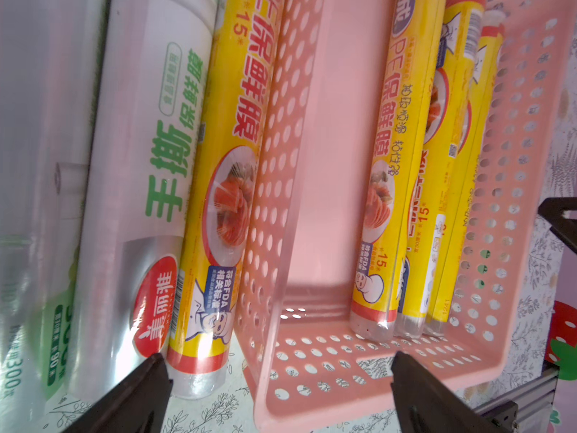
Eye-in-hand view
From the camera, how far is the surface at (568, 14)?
221mm
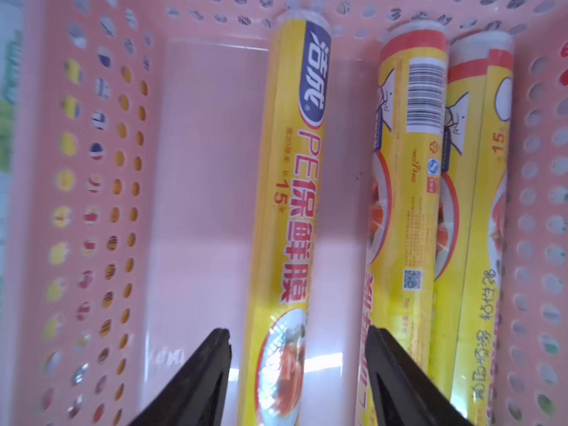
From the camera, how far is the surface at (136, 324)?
167mm
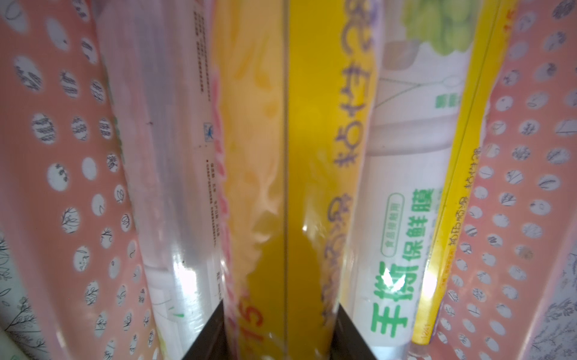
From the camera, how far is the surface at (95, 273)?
84mm
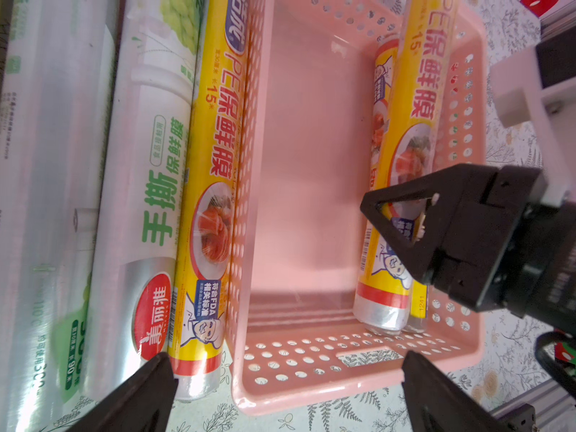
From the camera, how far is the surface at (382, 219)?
180mm
